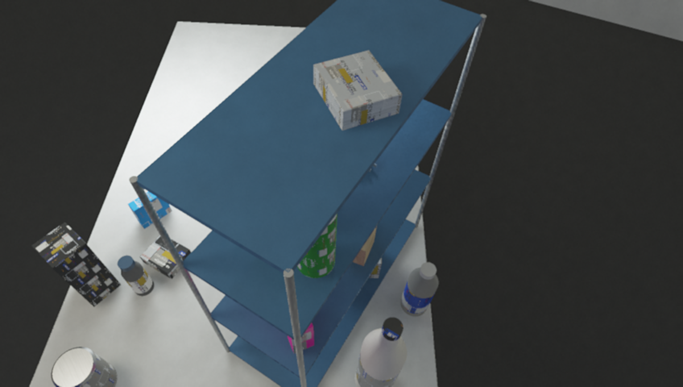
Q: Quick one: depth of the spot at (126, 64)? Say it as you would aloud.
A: Two hundred forty-two centimetres.
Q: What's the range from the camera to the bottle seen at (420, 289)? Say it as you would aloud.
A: Eighty-nine centimetres.
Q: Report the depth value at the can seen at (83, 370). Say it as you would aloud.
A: Seventy-nine centimetres.
